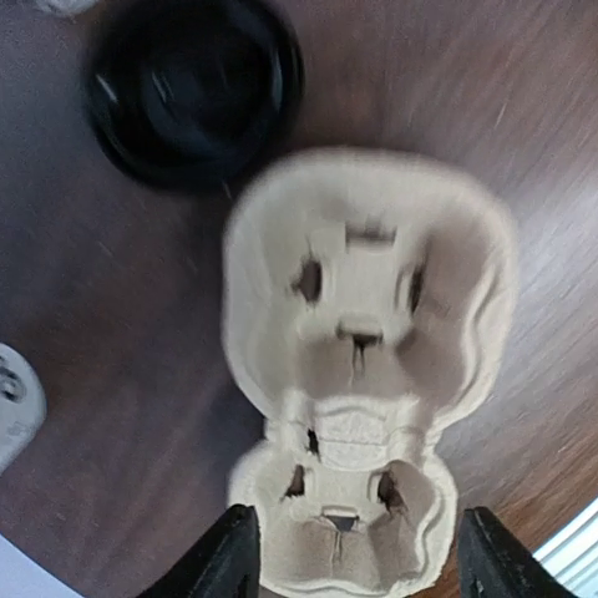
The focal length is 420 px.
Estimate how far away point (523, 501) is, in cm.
22.9
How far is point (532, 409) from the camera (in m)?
0.212
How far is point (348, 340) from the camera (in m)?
0.196
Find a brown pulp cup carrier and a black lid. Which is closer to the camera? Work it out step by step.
Brown pulp cup carrier: at (370, 261), depth: about 19.0 cm
Black lid: at (196, 80), depth: about 14.8 cm
Depths: 14.8 < 19.0
Answer: black lid
